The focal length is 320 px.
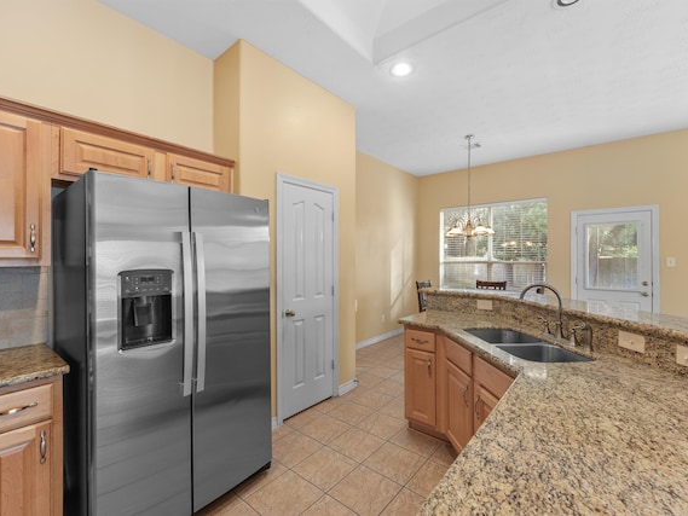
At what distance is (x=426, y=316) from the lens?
2752 millimetres

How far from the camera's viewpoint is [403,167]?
5.77 metres

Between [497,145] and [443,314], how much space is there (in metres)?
3.18

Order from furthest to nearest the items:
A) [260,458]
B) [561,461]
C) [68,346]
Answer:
1. [260,458]
2. [68,346]
3. [561,461]

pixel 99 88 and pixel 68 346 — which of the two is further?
pixel 99 88

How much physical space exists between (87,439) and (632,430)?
6.79ft

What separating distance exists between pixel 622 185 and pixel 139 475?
5.88 m

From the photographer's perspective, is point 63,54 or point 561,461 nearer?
point 561,461

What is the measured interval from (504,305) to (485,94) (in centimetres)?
220

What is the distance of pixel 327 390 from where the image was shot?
3126 mm

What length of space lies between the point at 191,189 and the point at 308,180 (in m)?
1.39

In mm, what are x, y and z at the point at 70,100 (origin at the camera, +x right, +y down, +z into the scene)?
(-1716, -991, 2098)

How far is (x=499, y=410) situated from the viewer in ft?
3.35

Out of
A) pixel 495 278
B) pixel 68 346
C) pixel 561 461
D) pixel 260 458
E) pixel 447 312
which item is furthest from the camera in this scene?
pixel 495 278

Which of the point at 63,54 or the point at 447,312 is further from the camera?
the point at 447,312

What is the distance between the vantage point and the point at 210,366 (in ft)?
5.84

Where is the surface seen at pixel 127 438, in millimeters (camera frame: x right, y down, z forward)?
(-980, 821, 1500)

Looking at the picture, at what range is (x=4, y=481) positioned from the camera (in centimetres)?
137

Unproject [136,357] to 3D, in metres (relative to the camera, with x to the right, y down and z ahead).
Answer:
(-0.96, 0.46, 1.53)

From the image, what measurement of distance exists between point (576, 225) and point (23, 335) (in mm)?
6001

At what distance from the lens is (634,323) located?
4.82 feet

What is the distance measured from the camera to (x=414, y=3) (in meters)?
2.43

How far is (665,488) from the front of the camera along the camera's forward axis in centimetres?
64
